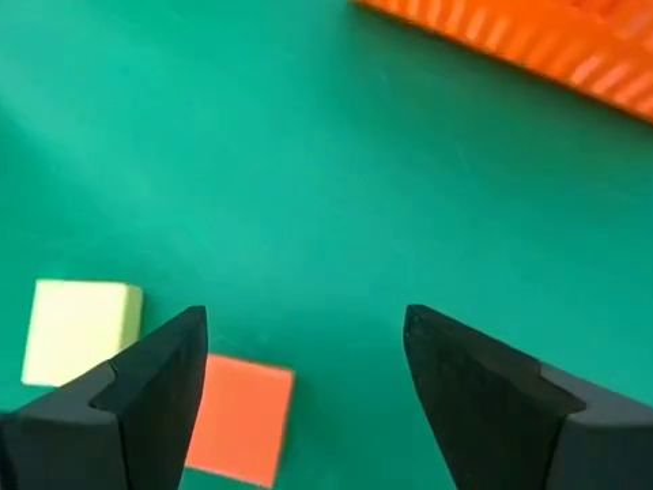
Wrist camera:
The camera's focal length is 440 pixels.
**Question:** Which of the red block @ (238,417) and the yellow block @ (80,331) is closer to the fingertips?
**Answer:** Given the yellow block @ (80,331) and the red block @ (238,417), the closer one to the gripper is the red block.

